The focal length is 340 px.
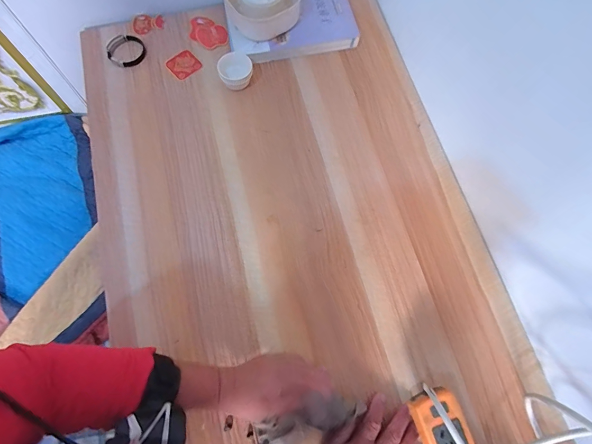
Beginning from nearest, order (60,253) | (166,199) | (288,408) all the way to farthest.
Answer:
(288,408) < (166,199) < (60,253)

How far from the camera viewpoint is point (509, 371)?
49.4cm

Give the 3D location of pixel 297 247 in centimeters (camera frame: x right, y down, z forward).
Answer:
(0.2, 4.1, 54.2)

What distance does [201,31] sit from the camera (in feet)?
2.218

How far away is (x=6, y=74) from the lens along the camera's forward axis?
738 millimetres

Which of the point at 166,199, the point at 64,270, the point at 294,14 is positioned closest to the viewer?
the point at 166,199

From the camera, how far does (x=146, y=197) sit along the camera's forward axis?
556 mm

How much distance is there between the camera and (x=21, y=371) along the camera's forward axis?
0.972 ft

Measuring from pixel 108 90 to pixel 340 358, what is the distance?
62.4 cm

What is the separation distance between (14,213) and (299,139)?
0.763 m

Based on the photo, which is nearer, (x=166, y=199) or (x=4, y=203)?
(x=166, y=199)

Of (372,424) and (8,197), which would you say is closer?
(372,424)

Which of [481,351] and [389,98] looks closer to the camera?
[481,351]

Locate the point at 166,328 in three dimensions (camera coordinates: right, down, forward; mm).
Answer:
(-192, 159, 488)

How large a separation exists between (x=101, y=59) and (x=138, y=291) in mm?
462

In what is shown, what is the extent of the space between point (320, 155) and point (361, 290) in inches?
9.44

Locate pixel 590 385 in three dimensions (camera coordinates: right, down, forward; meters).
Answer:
(0.361, 0.201, 0.428)

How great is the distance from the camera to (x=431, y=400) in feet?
1.383

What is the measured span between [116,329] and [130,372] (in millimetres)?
159

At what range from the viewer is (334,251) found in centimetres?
54.0

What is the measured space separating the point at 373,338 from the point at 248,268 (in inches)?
8.39

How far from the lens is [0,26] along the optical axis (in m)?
0.647

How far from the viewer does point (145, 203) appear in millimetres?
552
